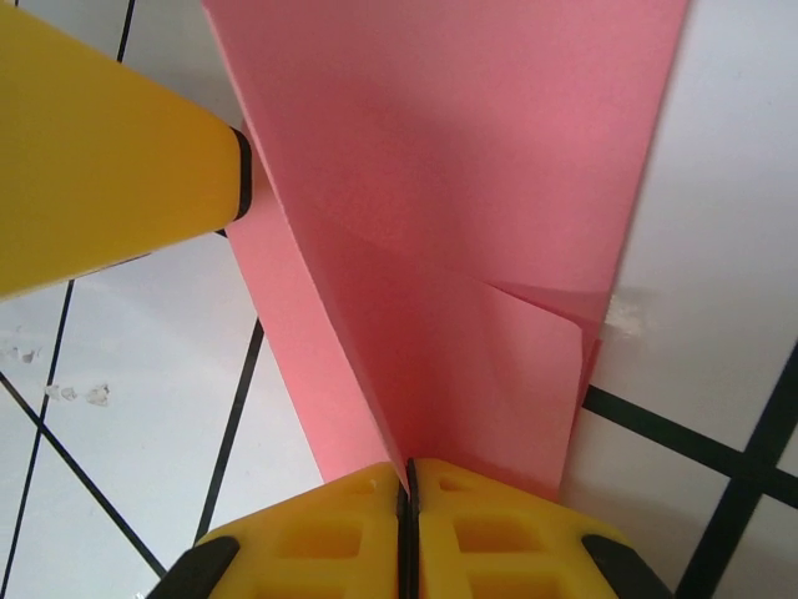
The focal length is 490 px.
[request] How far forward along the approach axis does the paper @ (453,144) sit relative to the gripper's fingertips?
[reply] approx. 2.8 cm
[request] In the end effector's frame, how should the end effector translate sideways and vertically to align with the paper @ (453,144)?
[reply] 0.8 cm to the right; 5.8 cm up
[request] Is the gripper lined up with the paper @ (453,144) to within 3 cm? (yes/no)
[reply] no
